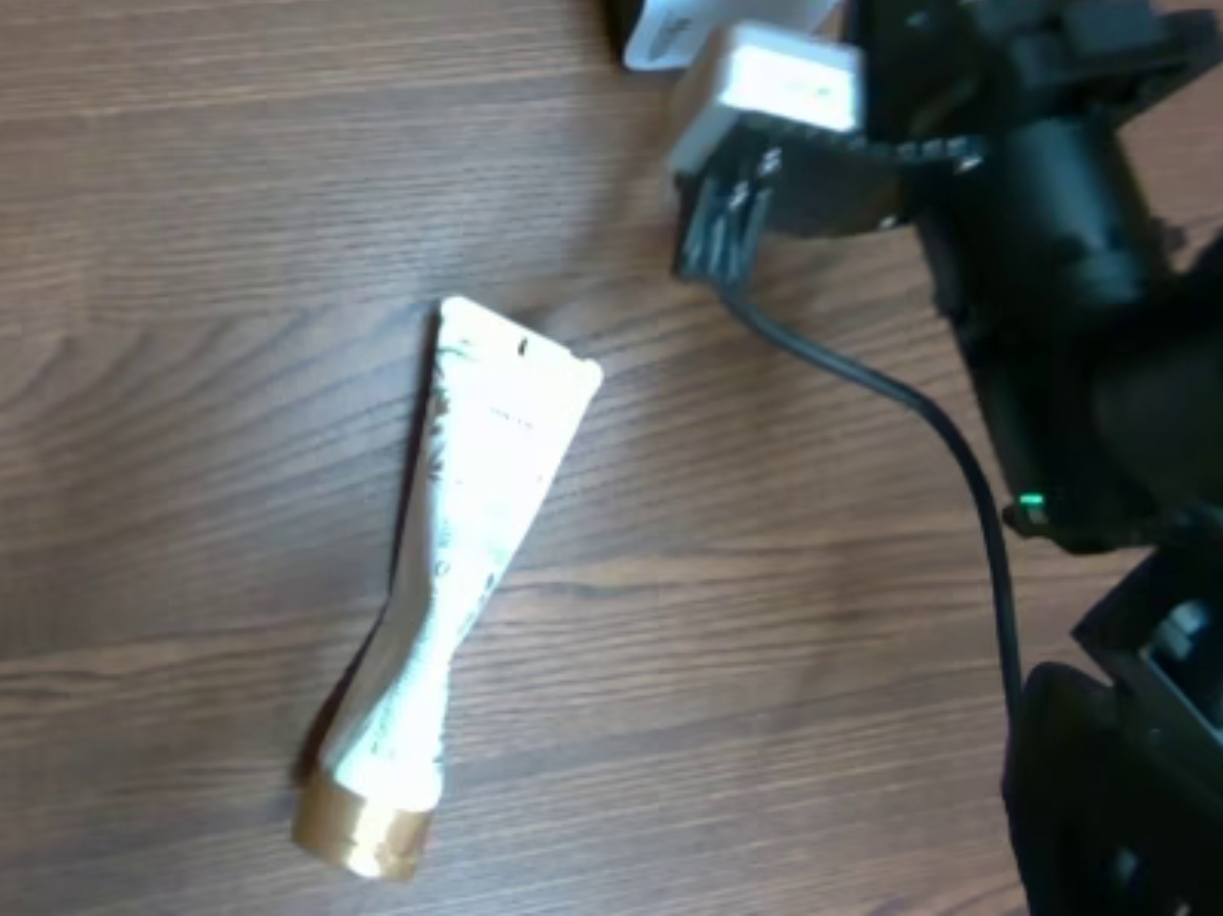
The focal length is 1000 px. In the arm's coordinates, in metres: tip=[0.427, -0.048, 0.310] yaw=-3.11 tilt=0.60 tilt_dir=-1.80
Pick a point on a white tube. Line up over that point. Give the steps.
White tube: pixel (513, 384)
Going straight down, the gripper lands at: (327, 539)
Gap right in the image ≈ 0.070 m
Gap up in the image ≈ 0.062 m
Image right, in the arm's axes = (cos(yaw), sin(yaw)) = (cos(-3.11), sin(-3.11)) = (-1.000, -0.032)
Image up, in the arm's axes = (-sin(yaw), cos(yaw)) = (0.032, -1.000)
Move = gap right · image right + gap up · image up = 0.070 · (-1.000, -0.032) + 0.062 · (0.032, -1.000) = (-0.068, -0.064) m
New position = tip + move = (0.427, -0.048) + (-0.068, -0.064) = (0.359, -0.112) m
Distance to move = √((-0.068)² + (-0.064)²) = 0.093 m
Lined up to begin with (within 0.02 m)? 0.093 ≥ 0.02, so no
